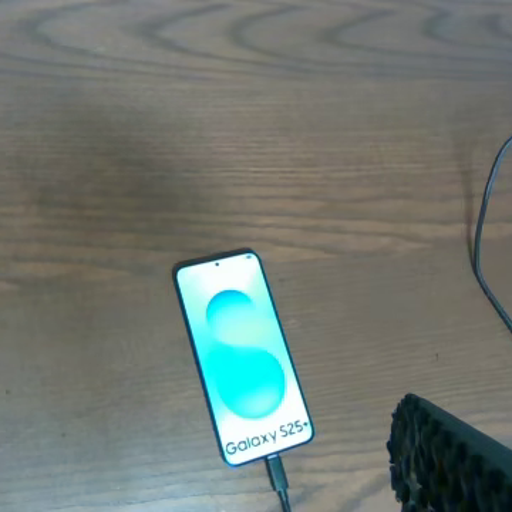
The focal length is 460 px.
Before grasping the phone, does the gripper need to go left? Write 1 for yes and 0 for no.
0
In the direction the fingers point, how far is the phone ahead of the jaws?
Close to 22.2 cm.
